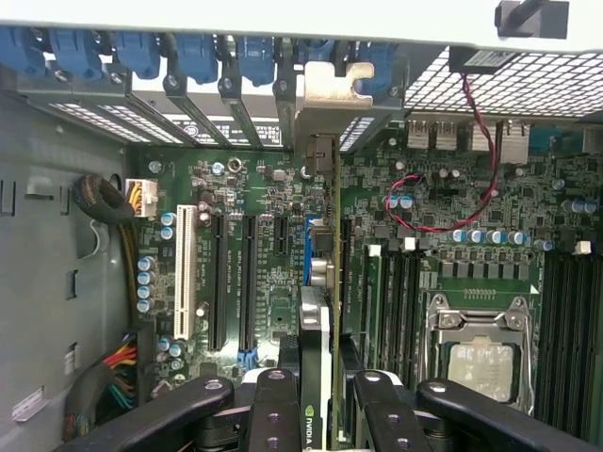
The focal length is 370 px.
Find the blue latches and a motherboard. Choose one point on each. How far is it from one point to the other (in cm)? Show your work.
Blue latches: pixel (199, 52), depth ≈ 12.2 cm
Motherboard: pixel (255, 188), depth ≈ 24.6 cm
Offset across the image ≈ 3.2 cm
Depth offset = 24.6 - 12.2 = 12.4 cm
Straight-line distance = √(offset across the image² + depth offset²) = √(3.2² + 12.4²) = 12.8 cm
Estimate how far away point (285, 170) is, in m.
0.246
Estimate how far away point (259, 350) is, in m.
0.249
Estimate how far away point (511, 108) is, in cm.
20.0
